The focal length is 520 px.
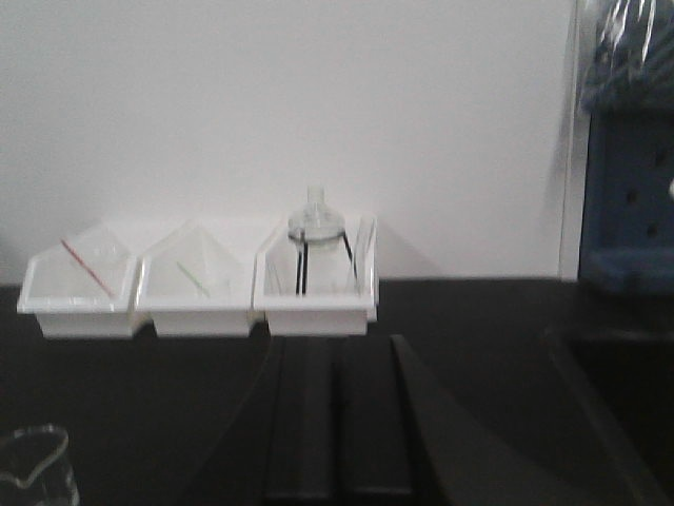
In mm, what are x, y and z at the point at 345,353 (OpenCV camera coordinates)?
(2, 24, 106)

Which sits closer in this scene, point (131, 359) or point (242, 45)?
point (131, 359)

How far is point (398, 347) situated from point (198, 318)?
2.062 feet

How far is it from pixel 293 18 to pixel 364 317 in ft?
1.498

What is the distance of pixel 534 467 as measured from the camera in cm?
7.2

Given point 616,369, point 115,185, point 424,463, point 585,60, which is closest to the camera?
point 424,463

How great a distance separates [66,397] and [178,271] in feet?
0.835

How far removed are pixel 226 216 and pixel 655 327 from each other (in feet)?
2.161

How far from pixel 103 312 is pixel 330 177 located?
1.285 ft

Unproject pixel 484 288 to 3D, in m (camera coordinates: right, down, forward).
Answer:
(0.246, 0.087, 0.860)

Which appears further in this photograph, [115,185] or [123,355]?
[115,185]

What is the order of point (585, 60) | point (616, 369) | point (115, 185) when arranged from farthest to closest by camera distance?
point (115, 185) → point (585, 60) → point (616, 369)

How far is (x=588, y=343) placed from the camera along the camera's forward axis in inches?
27.01

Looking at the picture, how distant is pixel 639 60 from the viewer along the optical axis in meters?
0.669

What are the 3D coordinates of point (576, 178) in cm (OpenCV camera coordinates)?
(38.9, -9.2, 84.7)

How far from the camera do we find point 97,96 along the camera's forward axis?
0.838 meters

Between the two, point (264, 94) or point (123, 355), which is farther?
point (264, 94)

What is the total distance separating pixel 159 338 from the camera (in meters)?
0.687

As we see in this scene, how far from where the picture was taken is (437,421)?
83 millimetres

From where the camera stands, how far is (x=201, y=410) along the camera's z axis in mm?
547

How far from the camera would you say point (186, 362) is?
63.2 cm

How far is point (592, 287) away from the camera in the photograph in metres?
0.851

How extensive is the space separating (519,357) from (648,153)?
403mm
